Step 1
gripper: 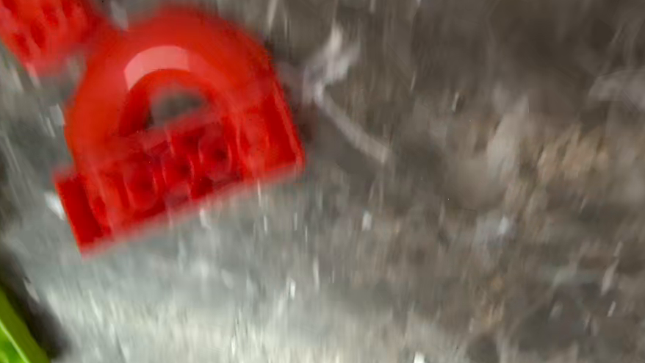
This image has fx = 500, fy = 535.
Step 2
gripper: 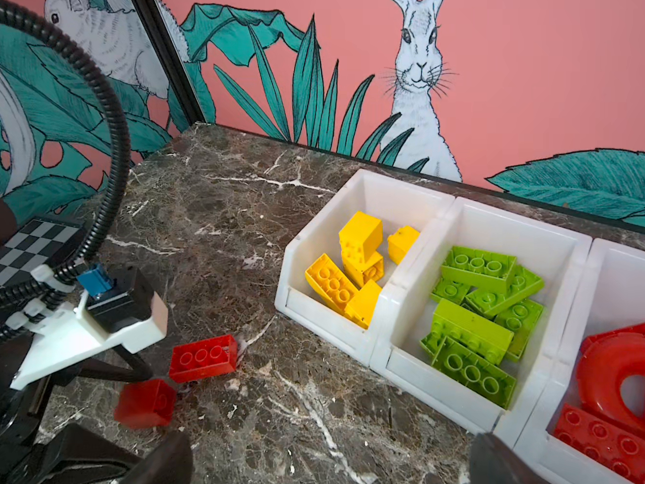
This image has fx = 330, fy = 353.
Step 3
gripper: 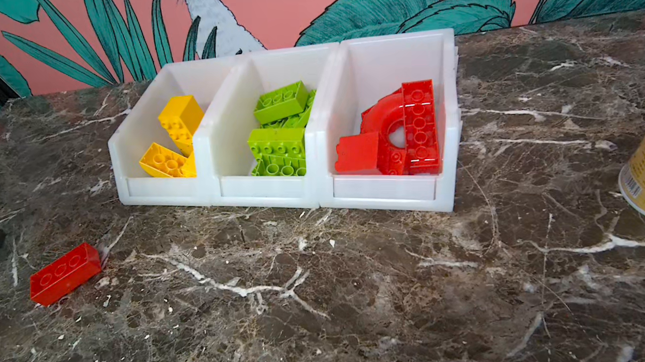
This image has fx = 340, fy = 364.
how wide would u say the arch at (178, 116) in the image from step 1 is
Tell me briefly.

Roughly 8.7 cm.

